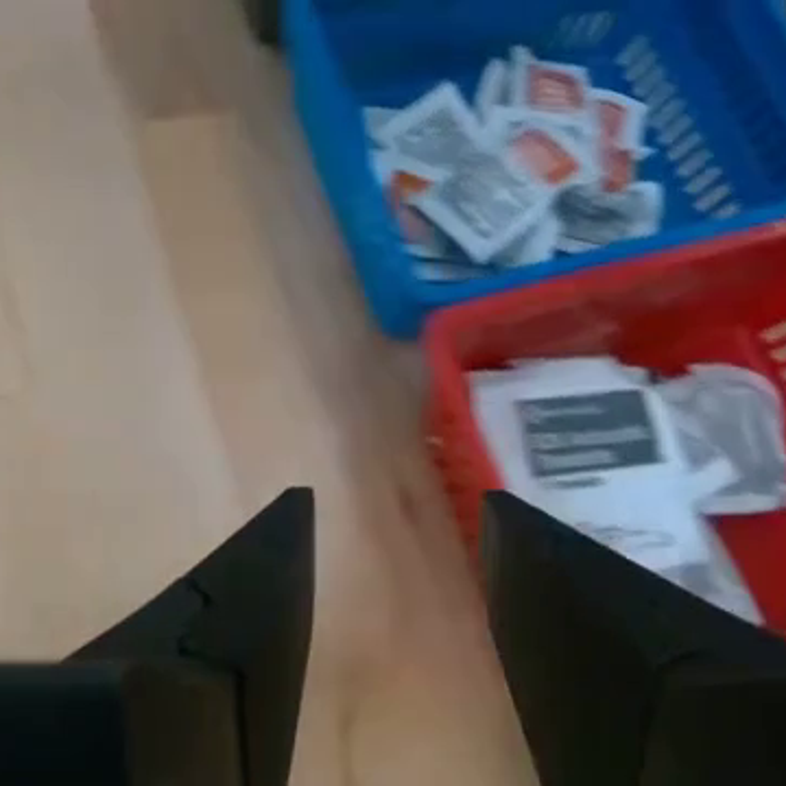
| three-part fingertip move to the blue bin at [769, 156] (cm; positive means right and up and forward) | (12.7, 4.9, 13.9) |
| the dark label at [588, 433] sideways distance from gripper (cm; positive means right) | 5.3 |
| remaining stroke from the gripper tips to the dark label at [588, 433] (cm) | 6.6 |
